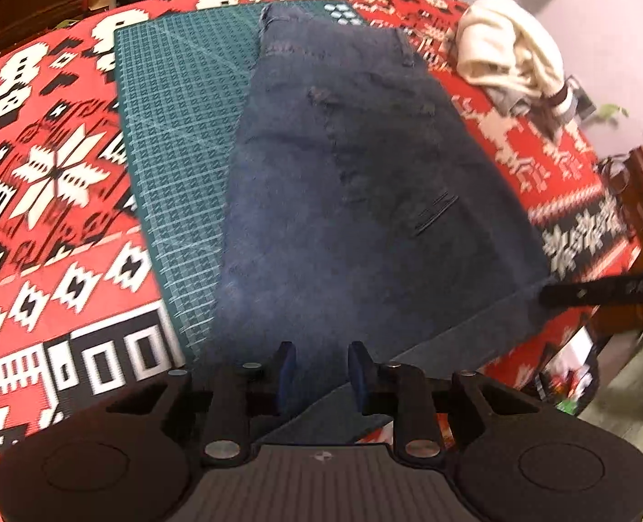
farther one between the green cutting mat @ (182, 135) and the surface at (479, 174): the surface at (479, 174)
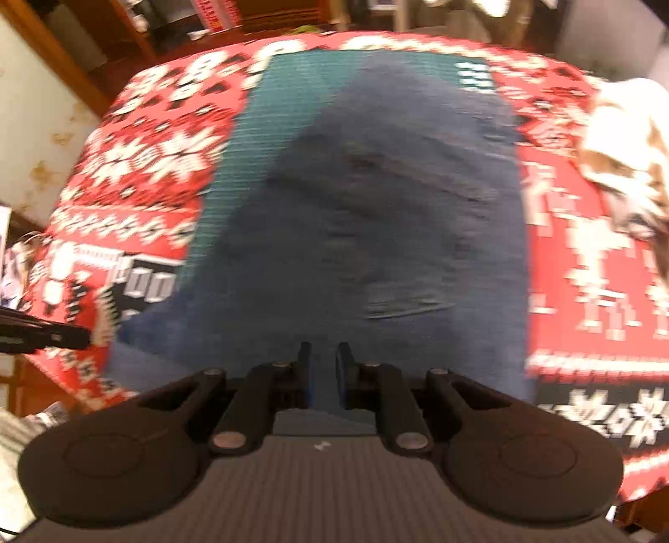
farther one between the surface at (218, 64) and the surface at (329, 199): the surface at (218, 64)
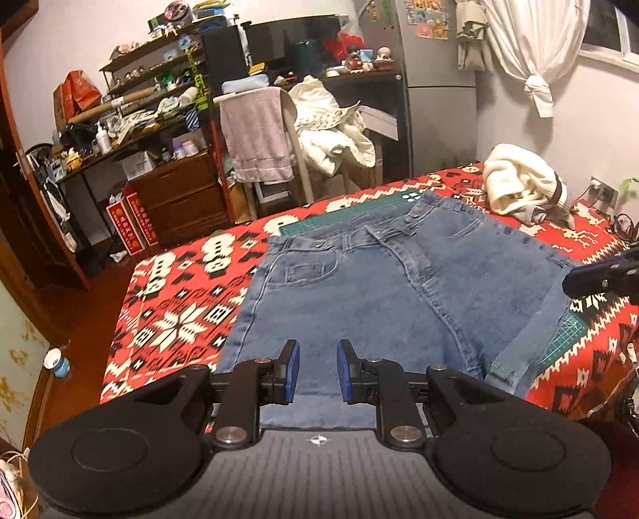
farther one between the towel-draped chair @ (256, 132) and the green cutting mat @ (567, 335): the towel-draped chair
